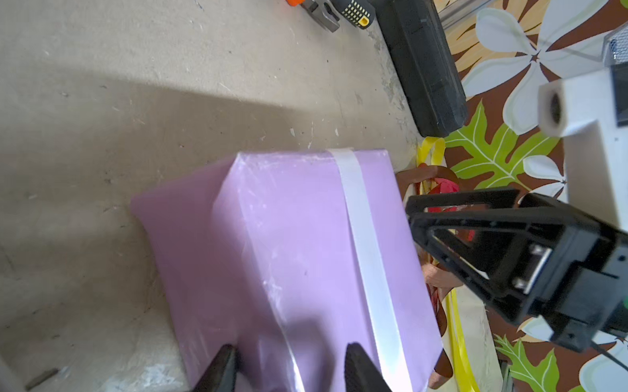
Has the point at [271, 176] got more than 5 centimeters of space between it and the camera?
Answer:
yep
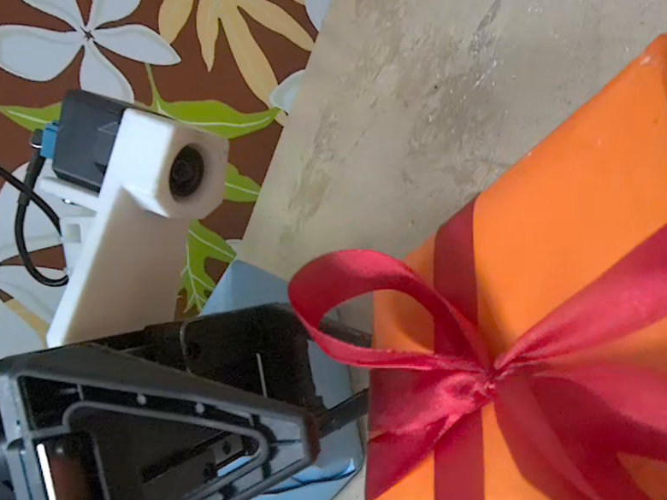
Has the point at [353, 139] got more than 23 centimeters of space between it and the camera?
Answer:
yep
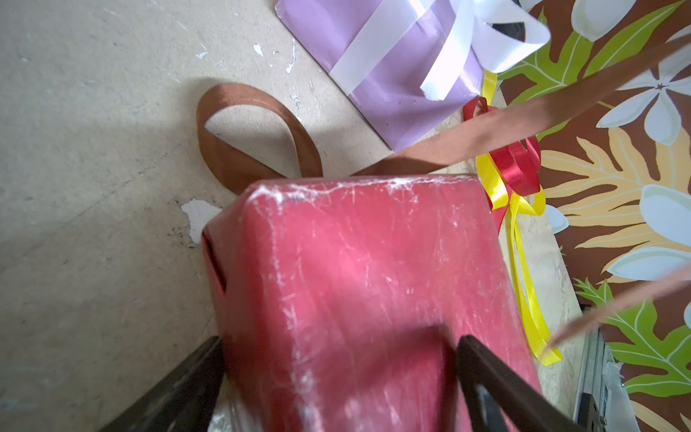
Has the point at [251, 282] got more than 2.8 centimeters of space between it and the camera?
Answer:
yep
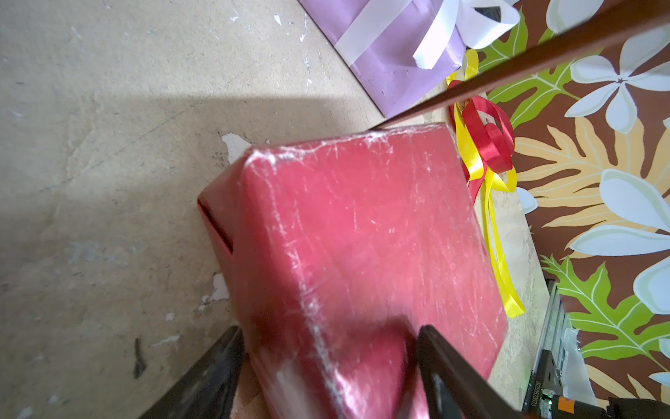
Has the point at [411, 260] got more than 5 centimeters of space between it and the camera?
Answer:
yep
